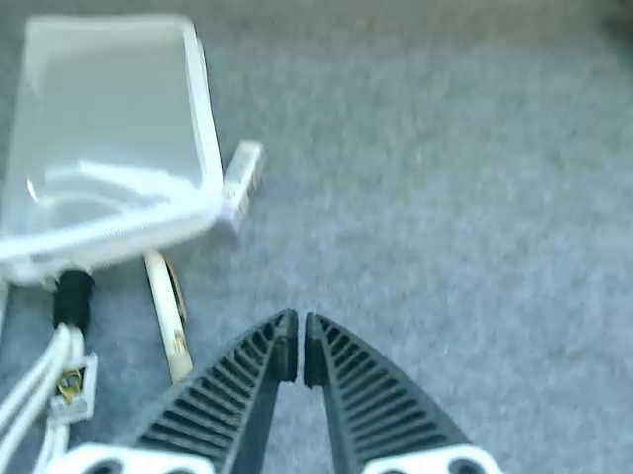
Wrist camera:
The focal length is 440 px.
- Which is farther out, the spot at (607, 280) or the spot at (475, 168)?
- the spot at (475, 168)
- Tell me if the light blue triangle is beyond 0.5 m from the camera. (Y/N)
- I don't see any light blue triangle in this image.
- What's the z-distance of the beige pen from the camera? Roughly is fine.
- Close to 0.23 m.
